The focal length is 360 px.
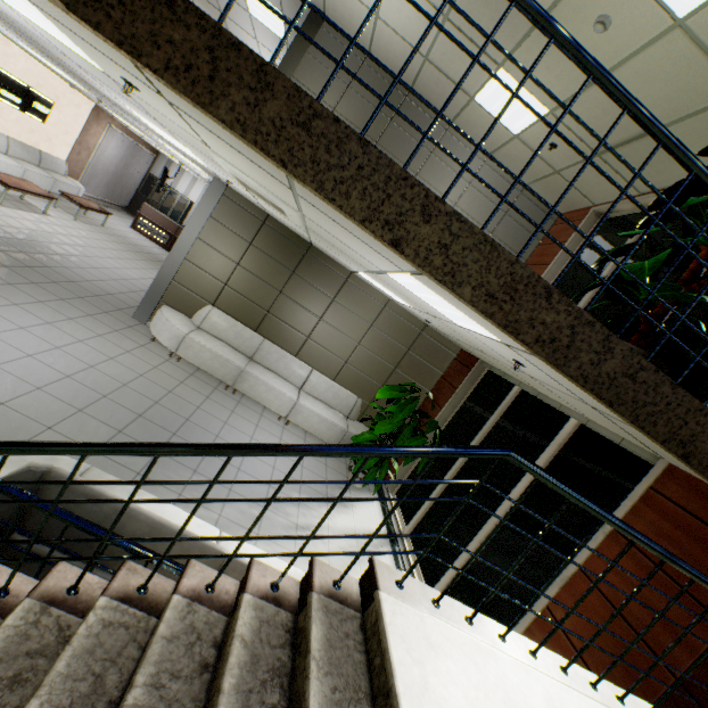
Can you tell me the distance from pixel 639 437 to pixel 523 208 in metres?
6.05

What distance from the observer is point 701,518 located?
2933mm

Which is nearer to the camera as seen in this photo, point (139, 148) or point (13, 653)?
point (13, 653)

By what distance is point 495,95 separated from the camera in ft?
19.0

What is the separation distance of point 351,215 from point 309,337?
249 inches

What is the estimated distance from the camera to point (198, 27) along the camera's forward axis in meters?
1.41

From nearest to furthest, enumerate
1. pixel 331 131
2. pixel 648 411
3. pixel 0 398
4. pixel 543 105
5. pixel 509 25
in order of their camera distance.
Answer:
pixel 331 131 < pixel 648 411 < pixel 0 398 < pixel 509 25 < pixel 543 105

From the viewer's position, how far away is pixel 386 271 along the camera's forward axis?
3.65m

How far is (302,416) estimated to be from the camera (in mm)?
7309

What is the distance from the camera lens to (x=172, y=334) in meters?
6.77

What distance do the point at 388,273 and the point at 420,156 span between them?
16.1 ft

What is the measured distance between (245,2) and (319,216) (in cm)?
842

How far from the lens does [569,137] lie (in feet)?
18.5

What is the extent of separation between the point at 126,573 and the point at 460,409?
6236 mm

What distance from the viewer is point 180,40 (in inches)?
55.5

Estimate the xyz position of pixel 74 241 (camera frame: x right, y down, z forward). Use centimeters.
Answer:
(-720, -290, 928)

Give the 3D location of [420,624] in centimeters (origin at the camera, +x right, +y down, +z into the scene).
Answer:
(34, 137, 187)

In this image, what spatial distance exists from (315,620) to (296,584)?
1.28 ft

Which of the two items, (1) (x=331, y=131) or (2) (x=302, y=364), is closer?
(1) (x=331, y=131)

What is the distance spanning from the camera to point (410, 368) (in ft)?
26.9

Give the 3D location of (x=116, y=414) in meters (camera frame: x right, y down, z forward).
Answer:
(-3.01, 0.76, 4.59)

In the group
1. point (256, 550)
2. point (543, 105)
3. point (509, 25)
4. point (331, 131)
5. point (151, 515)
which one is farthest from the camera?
point (543, 105)

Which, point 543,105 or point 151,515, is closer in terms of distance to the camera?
point 151,515
